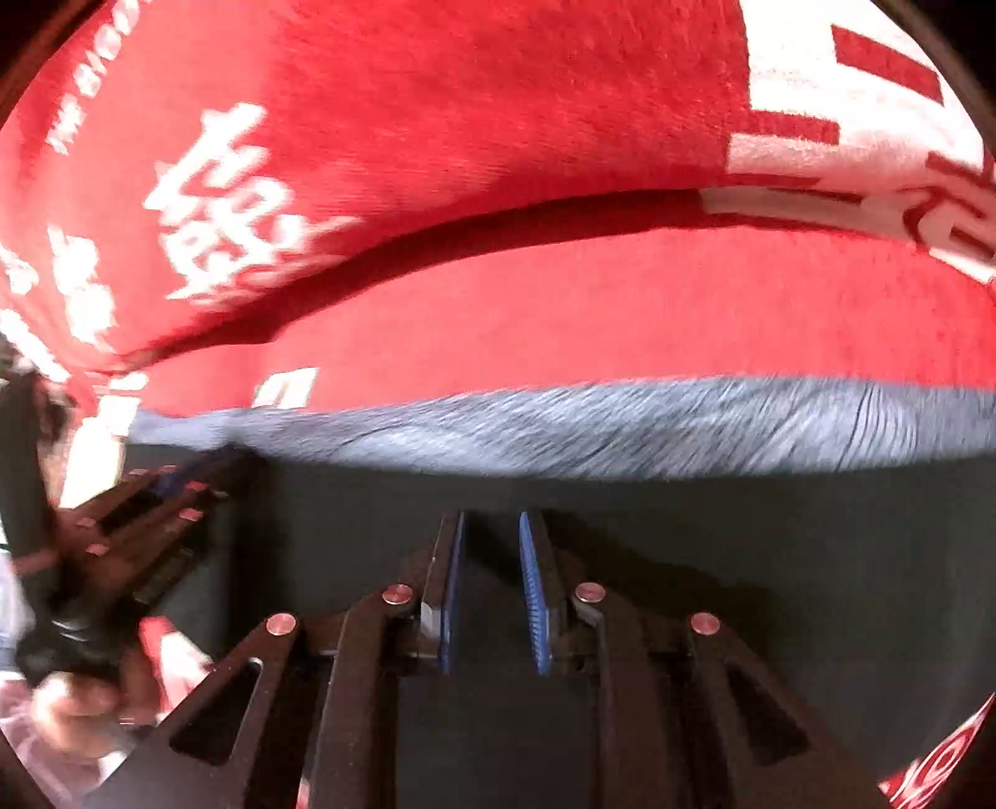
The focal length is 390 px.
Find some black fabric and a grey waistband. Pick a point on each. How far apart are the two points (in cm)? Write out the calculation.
Black fabric: pixel (746, 559), depth ≈ 9.4 cm
Grey waistband: pixel (622, 430), depth ≈ 11.5 cm
Offset across the image ≈ 5.5 cm
Depth offset = 11.5 - 9.4 = 2.1 cm
Straight-line distance = √(offset across the image² + depth offset²) = √(5.5² + 2.1²) = 5.9 cm
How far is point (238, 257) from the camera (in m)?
0.181
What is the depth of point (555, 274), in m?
0.176
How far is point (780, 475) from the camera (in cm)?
9.4
